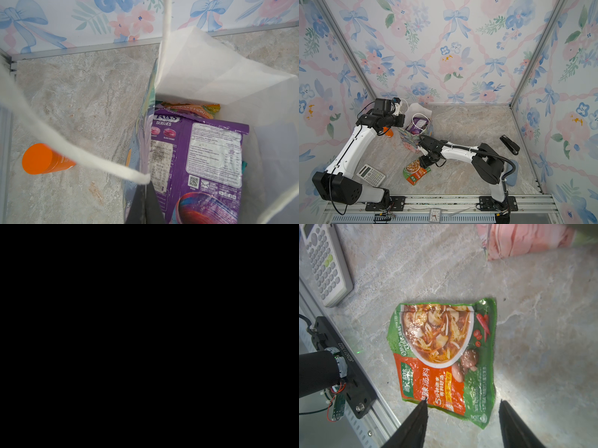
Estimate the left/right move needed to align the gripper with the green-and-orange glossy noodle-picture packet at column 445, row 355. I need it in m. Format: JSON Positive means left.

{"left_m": 0.018}

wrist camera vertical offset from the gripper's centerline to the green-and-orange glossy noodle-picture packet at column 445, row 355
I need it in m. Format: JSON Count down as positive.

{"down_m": -0.008}

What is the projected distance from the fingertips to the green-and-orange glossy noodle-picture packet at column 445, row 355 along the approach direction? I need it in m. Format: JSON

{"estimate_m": 0.051}

